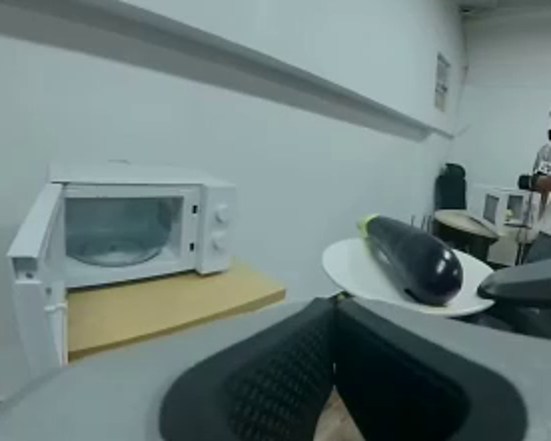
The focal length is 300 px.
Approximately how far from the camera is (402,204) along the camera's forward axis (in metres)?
2.615

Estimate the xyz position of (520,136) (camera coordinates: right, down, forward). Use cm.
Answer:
(263.4, -81.3, 251.2)

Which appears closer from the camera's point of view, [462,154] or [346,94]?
[346,94]

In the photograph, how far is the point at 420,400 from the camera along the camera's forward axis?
0.070 metres

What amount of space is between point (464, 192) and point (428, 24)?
74.32 inches

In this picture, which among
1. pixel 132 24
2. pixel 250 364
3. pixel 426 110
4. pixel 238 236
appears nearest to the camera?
pixel 250 364

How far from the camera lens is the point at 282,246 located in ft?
5.567

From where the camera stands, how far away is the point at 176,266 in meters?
0.823

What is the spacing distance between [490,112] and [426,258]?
3.585 metres

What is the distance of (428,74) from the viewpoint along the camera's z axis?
7.207 ft

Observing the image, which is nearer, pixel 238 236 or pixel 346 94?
pixel 238 236

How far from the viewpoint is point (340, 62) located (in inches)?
55.87

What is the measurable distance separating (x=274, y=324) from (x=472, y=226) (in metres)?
2.109

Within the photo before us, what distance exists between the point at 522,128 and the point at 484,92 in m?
0.620

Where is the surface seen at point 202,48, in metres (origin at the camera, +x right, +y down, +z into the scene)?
(-0.316, -0.671, 1.088)

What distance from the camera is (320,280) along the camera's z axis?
2040mm

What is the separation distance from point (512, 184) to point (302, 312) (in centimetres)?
361.8

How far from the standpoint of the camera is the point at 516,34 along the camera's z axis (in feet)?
7.534

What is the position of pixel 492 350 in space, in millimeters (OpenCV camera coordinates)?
(55, 37, 67)

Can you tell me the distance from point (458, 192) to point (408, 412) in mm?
3487

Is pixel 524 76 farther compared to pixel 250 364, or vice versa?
pixel 524 76

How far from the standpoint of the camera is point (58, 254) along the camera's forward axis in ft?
1.913

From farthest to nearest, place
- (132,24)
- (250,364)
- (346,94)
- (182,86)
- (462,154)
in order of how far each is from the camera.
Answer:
(462,154)
(346,94)
(182,86)
(132,24)
(250,364)
